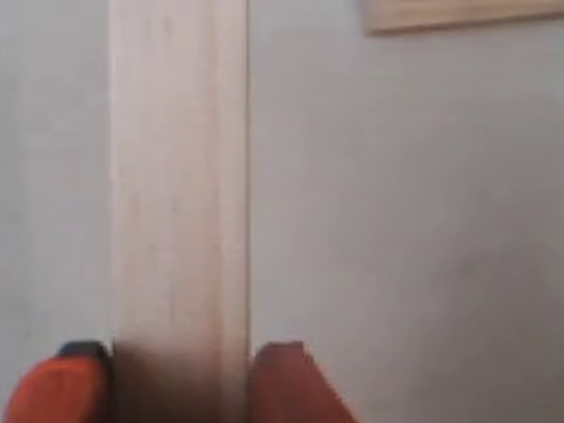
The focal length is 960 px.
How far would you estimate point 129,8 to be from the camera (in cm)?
10.7

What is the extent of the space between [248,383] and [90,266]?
105 millimetres

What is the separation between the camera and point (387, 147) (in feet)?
0.74

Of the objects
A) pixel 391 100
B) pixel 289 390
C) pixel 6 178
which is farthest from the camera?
pixel 391 100

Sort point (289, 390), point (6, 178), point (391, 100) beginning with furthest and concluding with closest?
point (391, 100), point (6, 178), point (289, 390)

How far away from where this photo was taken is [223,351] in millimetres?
107

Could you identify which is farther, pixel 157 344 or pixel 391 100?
pixel 391 100

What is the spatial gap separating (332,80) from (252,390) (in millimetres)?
130

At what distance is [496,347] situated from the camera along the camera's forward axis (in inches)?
8.84

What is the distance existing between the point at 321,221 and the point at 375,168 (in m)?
0.02

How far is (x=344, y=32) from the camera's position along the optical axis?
22.7 centimetres

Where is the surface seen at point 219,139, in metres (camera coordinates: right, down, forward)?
(-0.007, -0.008, 0.107)

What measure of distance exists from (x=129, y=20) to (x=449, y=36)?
0.14m

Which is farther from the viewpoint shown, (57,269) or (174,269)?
(57,269)

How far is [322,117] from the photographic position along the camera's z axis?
222 millimetres

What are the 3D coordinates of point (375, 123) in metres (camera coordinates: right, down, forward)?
(0.022, -0.020, 0.225)

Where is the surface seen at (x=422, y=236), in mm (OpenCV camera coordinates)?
(32, 6, 224)

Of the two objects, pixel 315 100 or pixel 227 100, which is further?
pixel 315 100

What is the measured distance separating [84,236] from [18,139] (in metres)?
0.03

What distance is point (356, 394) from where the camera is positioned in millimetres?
216

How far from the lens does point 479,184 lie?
0.23 m

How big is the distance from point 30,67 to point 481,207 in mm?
108

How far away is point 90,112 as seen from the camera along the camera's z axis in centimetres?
20.9
